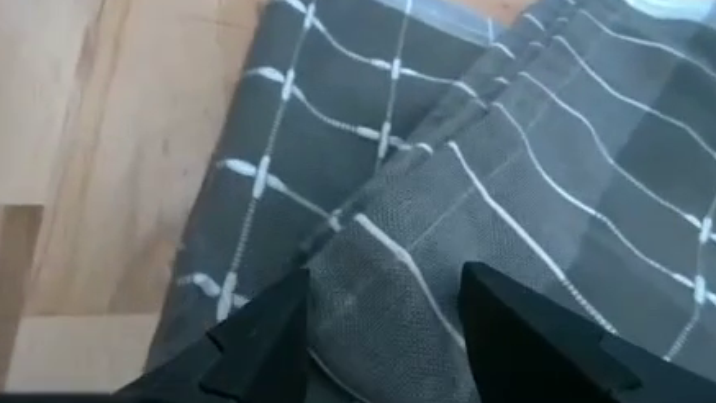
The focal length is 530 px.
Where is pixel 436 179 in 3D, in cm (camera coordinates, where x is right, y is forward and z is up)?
(1.9, 13.1, 0.5)

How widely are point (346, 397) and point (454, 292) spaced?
32 mm

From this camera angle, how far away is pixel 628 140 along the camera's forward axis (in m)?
0.18

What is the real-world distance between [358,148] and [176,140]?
0.06 meters

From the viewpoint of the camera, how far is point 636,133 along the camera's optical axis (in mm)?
184

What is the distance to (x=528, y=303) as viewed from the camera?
87mm

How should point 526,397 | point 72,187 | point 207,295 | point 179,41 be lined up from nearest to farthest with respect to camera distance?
point 526,397
point 207,295
point 72,187
point 179,41

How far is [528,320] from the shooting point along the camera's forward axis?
3.17 inches

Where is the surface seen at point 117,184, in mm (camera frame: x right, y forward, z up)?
(-67, 144, 5)

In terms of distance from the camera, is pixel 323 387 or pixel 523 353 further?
pixel 323 387

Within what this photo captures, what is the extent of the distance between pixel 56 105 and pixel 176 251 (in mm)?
62

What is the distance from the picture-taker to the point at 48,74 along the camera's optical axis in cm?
16.0

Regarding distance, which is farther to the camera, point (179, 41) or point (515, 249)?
point (179, 41)

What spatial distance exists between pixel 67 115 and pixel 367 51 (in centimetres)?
9.6

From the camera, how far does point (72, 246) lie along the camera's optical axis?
131 millimetres

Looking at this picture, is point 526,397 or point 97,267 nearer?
point 526,397

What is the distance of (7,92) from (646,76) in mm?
219

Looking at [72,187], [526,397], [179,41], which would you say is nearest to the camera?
[526,397]

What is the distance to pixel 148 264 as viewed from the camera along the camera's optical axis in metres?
0.13

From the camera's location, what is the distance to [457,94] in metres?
0.17

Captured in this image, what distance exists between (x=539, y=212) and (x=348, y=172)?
0.170ft

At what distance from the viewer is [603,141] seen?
17.6 cm

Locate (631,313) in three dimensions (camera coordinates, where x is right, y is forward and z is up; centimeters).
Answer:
(6.8, 13.5, -2.8)
